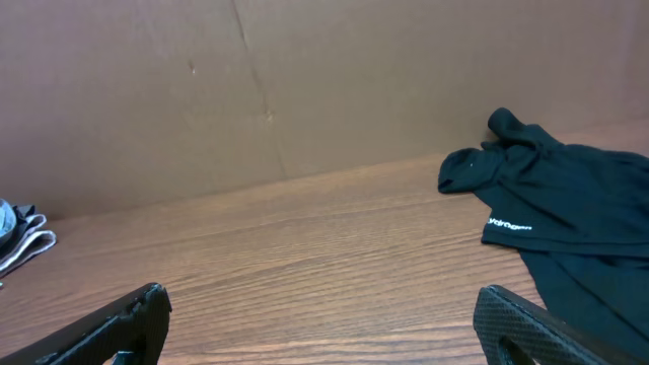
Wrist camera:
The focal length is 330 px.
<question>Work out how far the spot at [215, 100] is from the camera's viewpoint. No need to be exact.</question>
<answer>approximately 23 inches</answer>
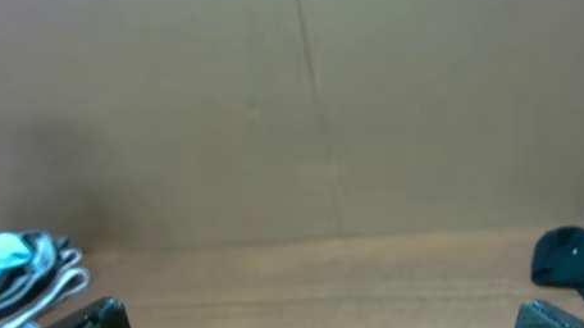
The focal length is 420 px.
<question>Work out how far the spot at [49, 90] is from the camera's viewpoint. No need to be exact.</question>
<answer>approximately 28 inches</answer>
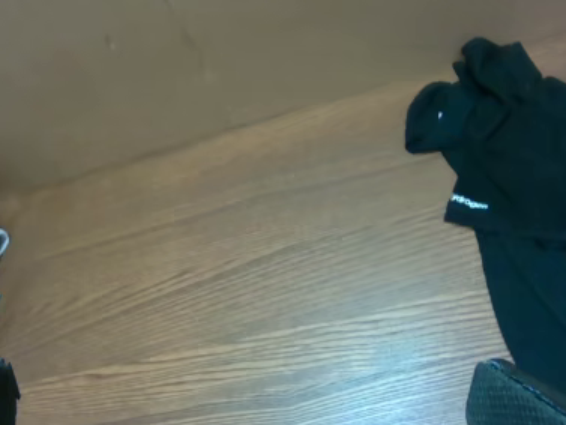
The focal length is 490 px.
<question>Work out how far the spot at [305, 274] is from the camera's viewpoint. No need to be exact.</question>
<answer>approximately 26 inches</answer>
